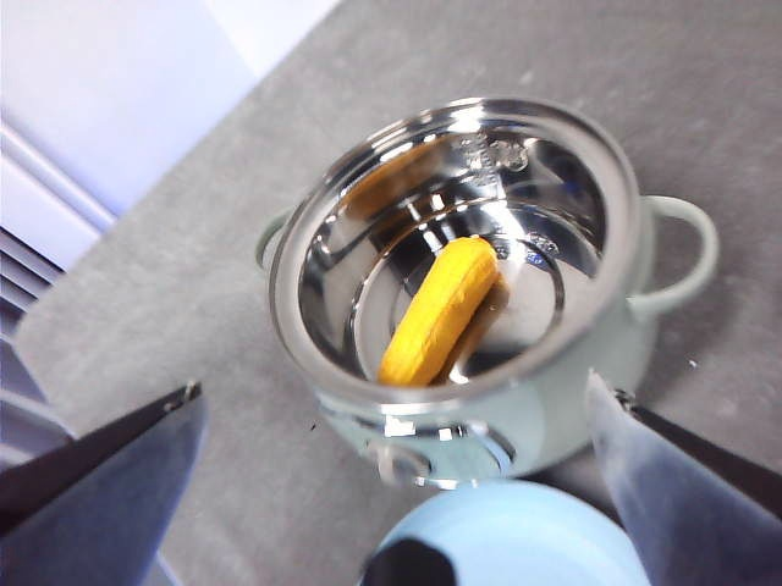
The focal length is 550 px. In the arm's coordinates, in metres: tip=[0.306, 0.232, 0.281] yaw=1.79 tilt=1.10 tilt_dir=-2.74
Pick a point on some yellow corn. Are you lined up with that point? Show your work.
Yellow corn: pixel (439, 311)
Spot straight below the gripper: below the image
Error right in the image ≈ -0.032 m
Error up in the image ≈ 0.159 m
Image right, in the arm's axes = (cos(yaw), sin(yaw)) = (cos(1.79), sin(1.79)) = (-0.217, 0.976)
Image up, in the arm's axes = (-sin(yaw), cos(yaw)) = (-0.976, -0.217)
Move = error right * image right + error up * image up = -0.032 * (-0.217, 0.976) + 0.159 * (-0.976, -0.217) = (-0.148, -0.066) m
Target = tip + move = (0.306, 0.232) + (-0.148, -0.066) = (0.158, 0.166) m
Length of the move = sqrt((-0.148)^2 + (-0.066)^2) = 0.162 m
Lined up (within 0.02 m)? 0.162 >= 0.02, so no
